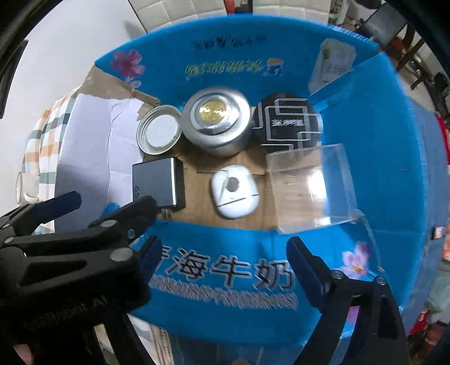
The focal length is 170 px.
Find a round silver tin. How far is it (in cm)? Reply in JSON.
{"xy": [216, 121], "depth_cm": 13.7}
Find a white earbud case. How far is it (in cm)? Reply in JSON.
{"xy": [235, 195], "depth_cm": 16.4}
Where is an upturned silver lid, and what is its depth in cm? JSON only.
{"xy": [159, 133], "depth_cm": 17.5}
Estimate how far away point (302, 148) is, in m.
0.146
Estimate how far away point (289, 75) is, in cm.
13.7
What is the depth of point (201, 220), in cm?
18.8
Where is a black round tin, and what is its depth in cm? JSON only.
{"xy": [287, 123], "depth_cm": 14.8}
